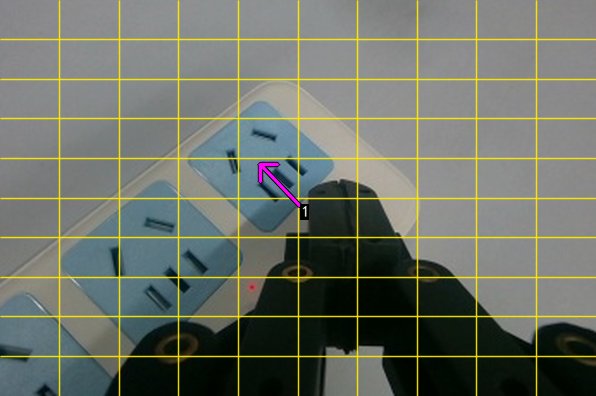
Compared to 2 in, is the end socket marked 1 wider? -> No
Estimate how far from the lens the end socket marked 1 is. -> Maybe 5 in.
